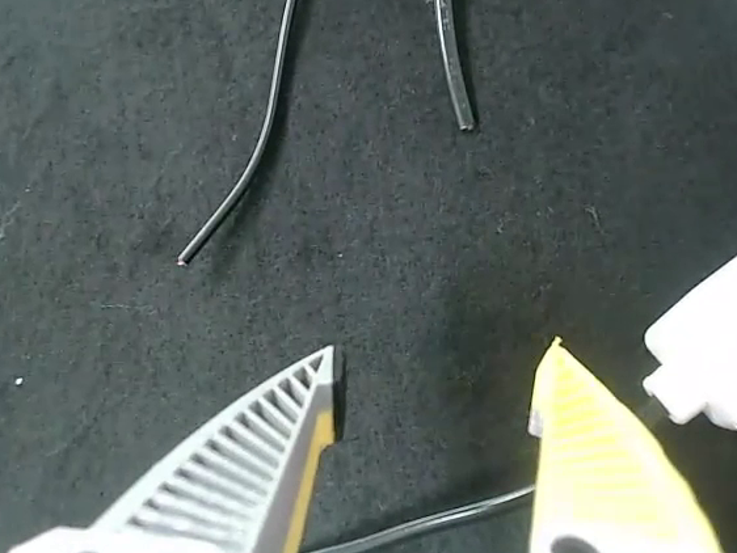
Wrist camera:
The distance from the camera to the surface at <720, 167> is 5.9 in.
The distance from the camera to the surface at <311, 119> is 7.1 in.
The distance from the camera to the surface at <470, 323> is 6.3 in.
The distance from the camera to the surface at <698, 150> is 6.0 in.
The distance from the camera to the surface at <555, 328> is 6.1 in.
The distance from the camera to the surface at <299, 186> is 7.0 in.
